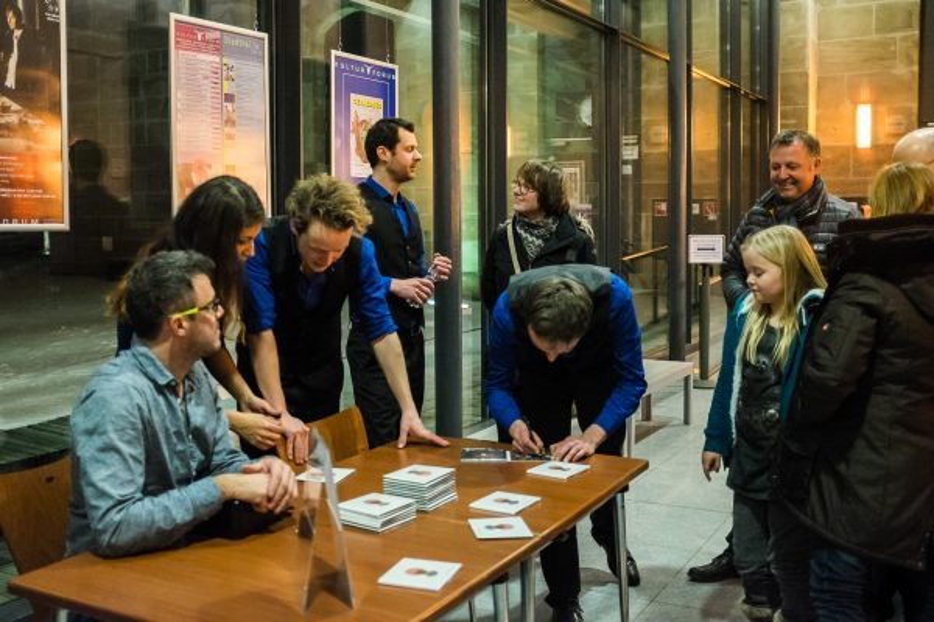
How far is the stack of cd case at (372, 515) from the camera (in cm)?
253.3
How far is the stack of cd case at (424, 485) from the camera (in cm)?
272.0
